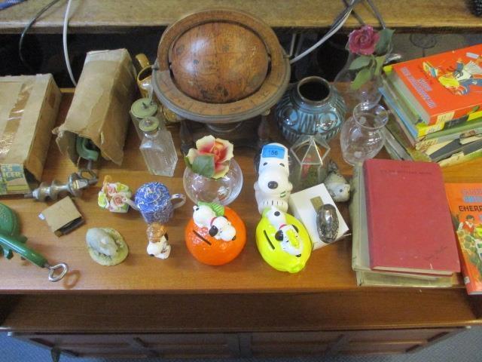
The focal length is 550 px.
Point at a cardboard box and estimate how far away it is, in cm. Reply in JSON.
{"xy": [101, 105], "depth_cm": 106.0}
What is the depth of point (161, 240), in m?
0.978
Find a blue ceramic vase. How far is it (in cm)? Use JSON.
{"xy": [310, 110], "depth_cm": 104.9}
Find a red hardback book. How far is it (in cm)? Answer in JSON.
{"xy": [408, 218], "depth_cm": 97.2}
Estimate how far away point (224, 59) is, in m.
0.937
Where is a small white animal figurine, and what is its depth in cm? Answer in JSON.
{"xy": [273, 178], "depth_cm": 97.2}
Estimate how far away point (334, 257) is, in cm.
101.2
